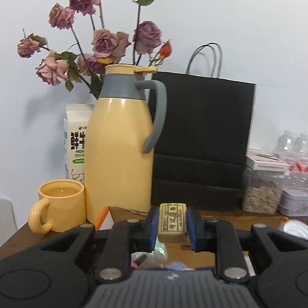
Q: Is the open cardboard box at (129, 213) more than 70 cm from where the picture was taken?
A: No
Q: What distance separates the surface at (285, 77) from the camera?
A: About 54.0 cm
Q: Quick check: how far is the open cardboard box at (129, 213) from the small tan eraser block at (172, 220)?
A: About 23.9 cm
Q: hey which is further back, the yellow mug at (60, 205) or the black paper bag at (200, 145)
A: The black paper bag
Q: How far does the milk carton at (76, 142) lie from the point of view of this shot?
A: About 46.1 cm
